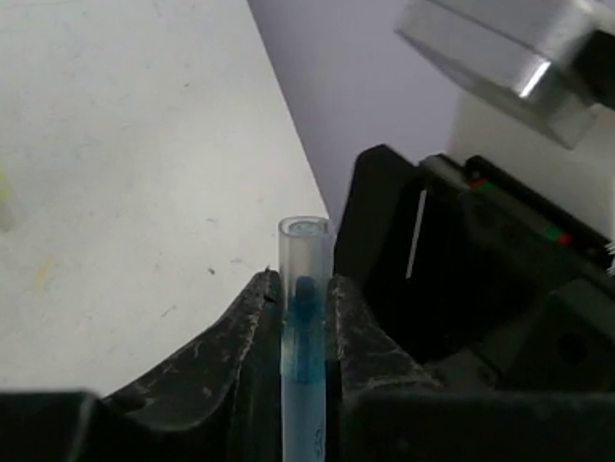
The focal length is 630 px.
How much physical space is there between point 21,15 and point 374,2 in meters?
0.420

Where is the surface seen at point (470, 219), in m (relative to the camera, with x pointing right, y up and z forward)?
(0.045, 0.003, 0.171)

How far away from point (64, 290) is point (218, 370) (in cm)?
32.8

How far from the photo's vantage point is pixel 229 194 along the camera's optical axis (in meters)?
0.584

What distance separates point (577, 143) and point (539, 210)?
0.023 metres

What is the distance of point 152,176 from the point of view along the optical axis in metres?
0.488

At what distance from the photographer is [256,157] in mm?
650

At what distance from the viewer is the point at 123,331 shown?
1.394 feet

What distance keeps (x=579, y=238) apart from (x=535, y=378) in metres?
0.039

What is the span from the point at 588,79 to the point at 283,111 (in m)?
0.618

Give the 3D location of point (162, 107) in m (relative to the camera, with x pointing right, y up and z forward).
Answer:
(-0.119, 0.101, 0.518)

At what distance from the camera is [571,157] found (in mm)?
157

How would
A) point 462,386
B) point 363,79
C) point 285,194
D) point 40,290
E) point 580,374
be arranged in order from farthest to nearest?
1. point 363,79
2. point 285,194
3. point 40,290
4. point 462,386
5. point 580,374

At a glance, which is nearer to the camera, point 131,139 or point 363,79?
point 131,139

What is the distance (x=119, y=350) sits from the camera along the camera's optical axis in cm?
41.6

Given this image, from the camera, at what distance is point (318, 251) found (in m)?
0.145

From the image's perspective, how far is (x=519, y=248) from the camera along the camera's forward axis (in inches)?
6.36

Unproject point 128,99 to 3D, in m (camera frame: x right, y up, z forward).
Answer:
(-0.136, 0.100, 0.481)

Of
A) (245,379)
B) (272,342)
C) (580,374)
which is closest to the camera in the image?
(245,379)

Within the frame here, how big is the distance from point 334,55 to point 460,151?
0.585m

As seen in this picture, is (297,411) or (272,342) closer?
(272,342)

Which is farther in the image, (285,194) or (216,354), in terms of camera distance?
(285,194)

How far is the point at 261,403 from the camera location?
102 millimetres
